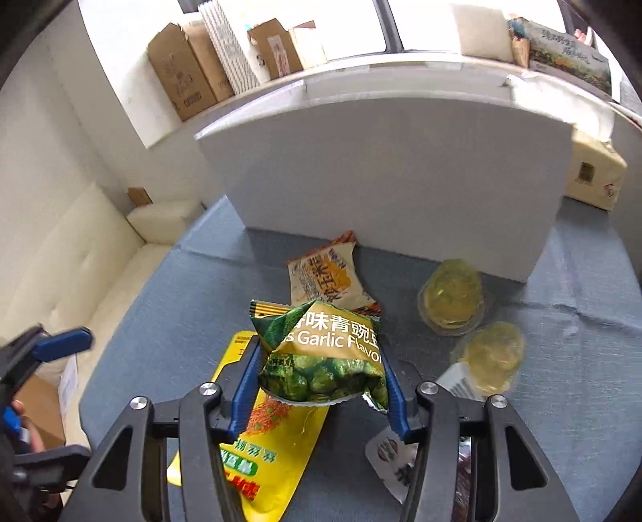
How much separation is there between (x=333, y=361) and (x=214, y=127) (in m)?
0.244

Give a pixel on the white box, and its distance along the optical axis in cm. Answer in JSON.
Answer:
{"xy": [393, 172], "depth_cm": 13.0}

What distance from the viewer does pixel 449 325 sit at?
0.135 m

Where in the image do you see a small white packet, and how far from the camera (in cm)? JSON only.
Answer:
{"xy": [391, 451], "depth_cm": 9.8}

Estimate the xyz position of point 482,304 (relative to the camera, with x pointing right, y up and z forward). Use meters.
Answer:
(0.110, -0.018, 0.137)

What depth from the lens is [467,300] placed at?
0.124 m

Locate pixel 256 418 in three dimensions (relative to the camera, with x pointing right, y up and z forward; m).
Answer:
(-0.033, -0.077, 0.117)

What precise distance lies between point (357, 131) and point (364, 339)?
0.109 m

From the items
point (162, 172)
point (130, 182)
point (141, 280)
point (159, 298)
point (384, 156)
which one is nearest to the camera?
point (384, 156)

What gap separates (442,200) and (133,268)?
3.868ft

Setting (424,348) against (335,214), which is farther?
(335,214)

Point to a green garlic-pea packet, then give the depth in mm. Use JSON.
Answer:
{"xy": [321, 357], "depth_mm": 85}

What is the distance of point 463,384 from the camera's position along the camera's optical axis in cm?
9.8

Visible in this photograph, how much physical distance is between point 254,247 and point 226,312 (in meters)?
0.076

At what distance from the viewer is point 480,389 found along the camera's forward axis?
0.321 feet

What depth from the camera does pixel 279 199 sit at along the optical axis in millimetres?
204

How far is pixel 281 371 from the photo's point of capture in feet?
0.283

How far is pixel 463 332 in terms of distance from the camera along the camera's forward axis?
0.131 m

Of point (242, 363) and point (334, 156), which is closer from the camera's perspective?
point (242, 363)

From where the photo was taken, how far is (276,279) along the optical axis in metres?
0.206
